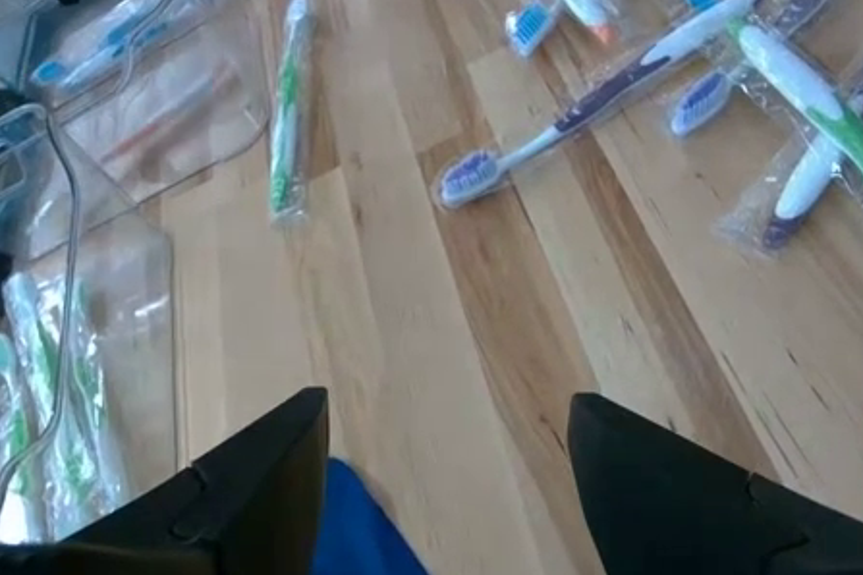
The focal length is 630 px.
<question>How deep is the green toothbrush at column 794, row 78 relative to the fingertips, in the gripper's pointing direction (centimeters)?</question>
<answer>18</answer>
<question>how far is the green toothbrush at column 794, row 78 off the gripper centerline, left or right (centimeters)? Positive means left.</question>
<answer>-15</answer>
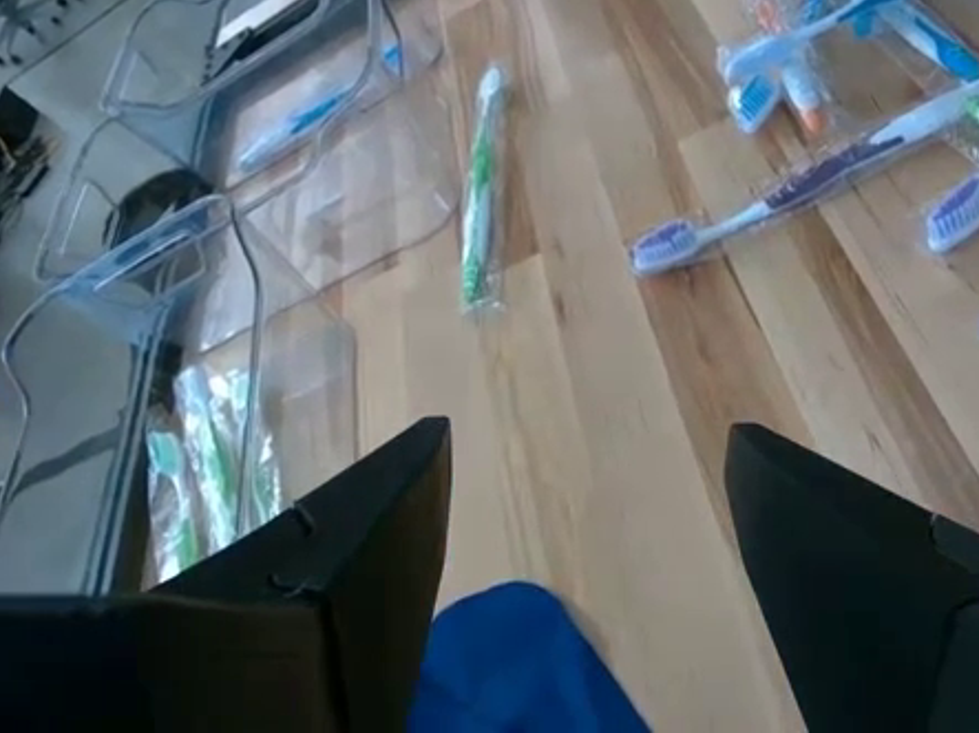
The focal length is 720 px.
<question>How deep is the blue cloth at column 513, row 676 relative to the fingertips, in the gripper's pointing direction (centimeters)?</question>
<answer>11</answer>
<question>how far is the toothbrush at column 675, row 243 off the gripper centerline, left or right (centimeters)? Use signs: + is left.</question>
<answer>-6</answer>
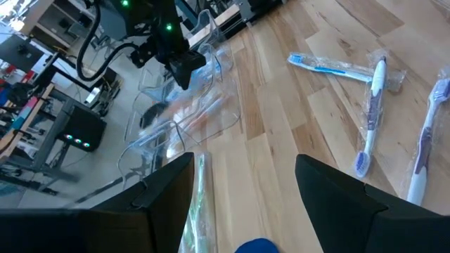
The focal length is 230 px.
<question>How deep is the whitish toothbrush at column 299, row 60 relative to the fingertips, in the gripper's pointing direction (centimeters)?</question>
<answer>37</answer>
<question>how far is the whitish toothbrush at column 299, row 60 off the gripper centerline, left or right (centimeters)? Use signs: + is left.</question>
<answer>-13</answer>
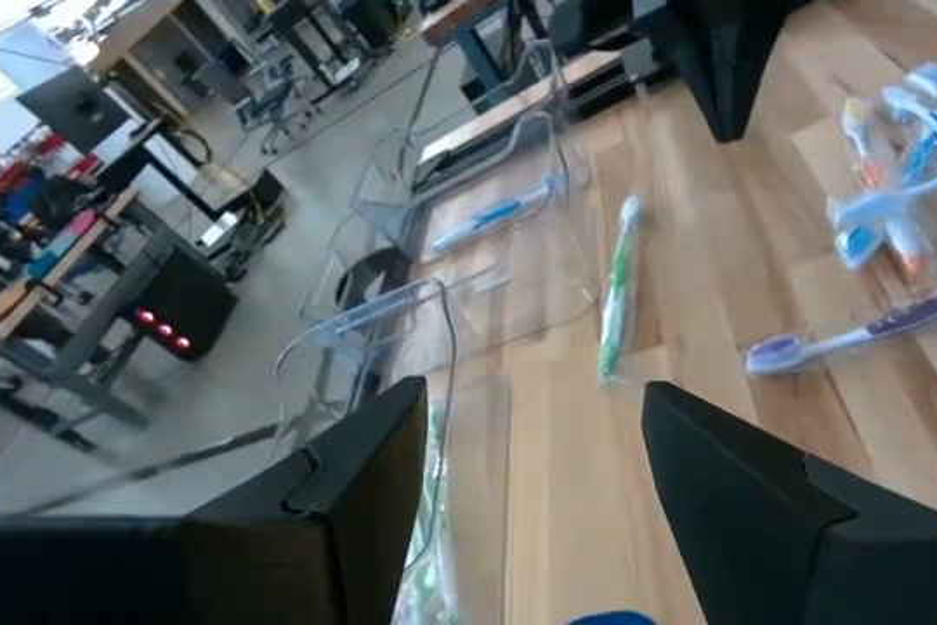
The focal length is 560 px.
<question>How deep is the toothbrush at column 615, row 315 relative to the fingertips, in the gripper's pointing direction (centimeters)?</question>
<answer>30</answer>
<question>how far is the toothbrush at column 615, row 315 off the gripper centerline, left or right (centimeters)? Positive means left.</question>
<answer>-8</answer>
